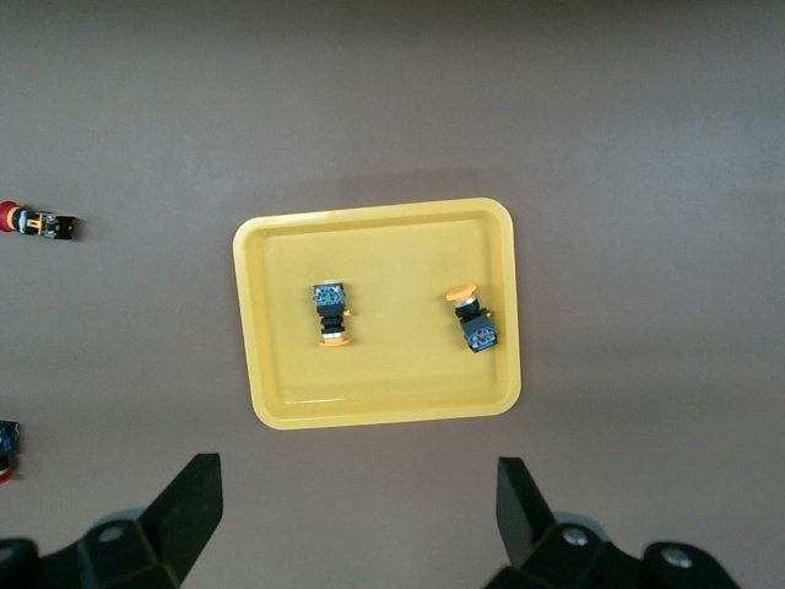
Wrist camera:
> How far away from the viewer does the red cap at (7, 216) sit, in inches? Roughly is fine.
22 in
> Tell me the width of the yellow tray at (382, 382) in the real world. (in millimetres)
335 mm
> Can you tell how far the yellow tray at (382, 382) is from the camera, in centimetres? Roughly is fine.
61 cm
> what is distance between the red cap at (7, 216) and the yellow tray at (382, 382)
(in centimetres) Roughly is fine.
50 cm
